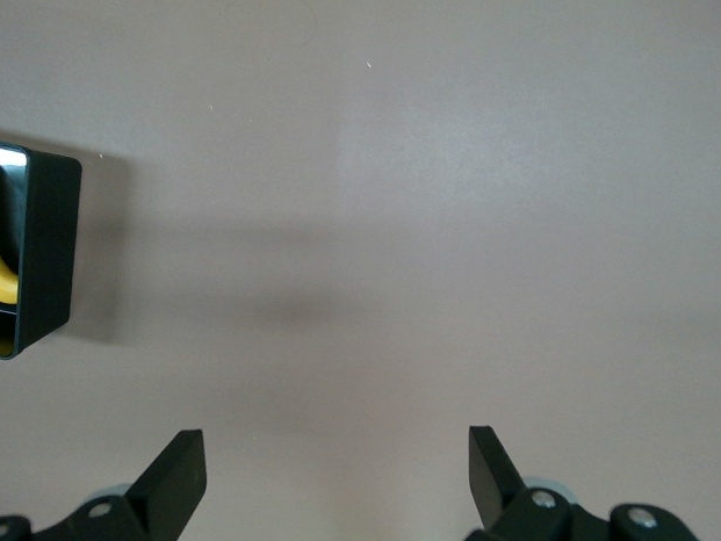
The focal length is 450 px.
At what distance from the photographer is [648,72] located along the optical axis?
20.56 inches

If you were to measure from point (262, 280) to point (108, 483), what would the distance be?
1.279ft

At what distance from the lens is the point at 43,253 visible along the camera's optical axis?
0.523 m

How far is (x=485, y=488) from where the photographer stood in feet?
0.424

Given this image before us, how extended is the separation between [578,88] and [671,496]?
0.573 m

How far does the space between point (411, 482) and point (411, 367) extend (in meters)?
0.174

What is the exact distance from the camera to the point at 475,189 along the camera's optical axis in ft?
1.823

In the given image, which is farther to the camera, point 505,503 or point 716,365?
point 716,365

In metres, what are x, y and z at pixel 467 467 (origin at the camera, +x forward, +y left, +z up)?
(0.626, -0.150, -0.277)

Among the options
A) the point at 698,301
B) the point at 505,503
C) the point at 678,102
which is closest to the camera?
the point at 505,503

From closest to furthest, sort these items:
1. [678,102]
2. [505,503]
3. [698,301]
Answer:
[505,503] → [678,102] → [698,301]

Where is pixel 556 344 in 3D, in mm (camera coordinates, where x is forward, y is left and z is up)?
(588, -260, -97)

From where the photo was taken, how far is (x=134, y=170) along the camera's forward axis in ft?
1.865

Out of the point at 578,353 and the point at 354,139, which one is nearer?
the point at 354,139

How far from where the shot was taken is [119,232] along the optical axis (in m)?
0.585

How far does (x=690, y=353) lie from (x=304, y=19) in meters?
0.648

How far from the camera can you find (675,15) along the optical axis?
51.0 cm

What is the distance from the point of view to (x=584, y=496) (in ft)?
2.057

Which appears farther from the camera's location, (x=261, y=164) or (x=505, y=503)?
(x=261, y=164)

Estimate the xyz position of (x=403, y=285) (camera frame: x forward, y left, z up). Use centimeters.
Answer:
(58.2, -5.6, -1.9)

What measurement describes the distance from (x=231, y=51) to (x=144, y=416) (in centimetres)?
50.0

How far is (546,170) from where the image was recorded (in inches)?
21.55

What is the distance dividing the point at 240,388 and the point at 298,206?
263mm
